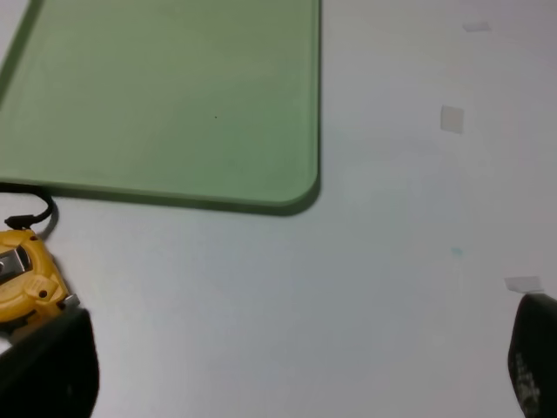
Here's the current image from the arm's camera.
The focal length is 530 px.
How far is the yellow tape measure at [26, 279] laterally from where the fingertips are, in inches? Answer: Something like 6.5 inches to the left.
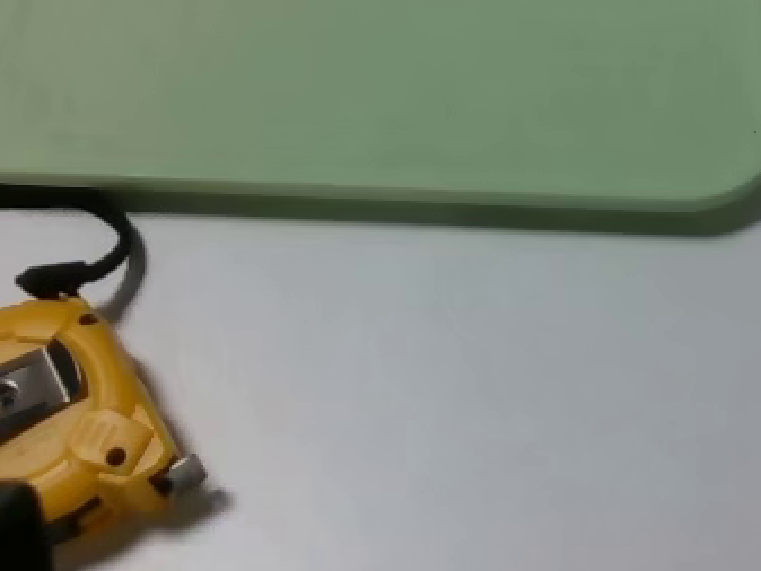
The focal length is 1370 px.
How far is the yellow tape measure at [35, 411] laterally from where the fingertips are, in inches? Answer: Something like 5.4 inches to the left.
